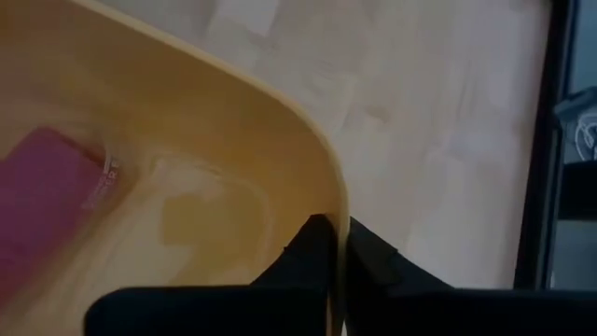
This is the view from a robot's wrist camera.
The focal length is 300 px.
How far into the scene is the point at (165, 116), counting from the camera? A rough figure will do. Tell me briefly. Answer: The point at (165, 116) sits about 7 inches away.
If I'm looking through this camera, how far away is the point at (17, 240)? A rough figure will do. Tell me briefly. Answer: It's 6 inches away.
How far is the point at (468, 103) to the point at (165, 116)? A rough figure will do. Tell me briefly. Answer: My estimate is 11 inches.
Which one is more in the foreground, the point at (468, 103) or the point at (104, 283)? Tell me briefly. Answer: The point at (104, 283) is closest.
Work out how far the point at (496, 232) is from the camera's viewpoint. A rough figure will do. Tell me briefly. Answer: Around 11 inches.
